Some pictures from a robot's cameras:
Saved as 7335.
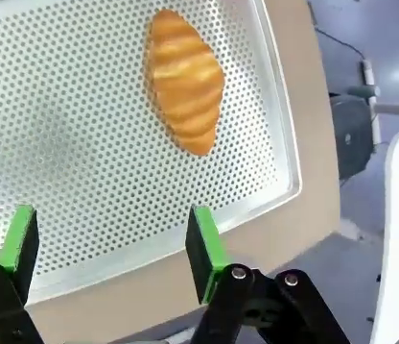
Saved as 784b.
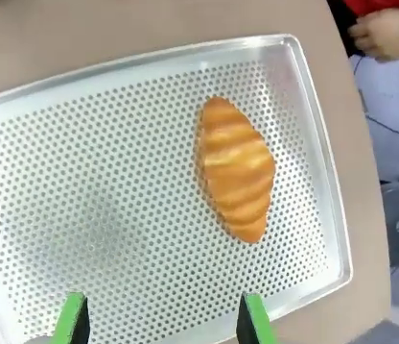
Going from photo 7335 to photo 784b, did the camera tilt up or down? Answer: up
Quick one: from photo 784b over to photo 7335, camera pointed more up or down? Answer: down
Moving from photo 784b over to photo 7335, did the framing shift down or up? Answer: down
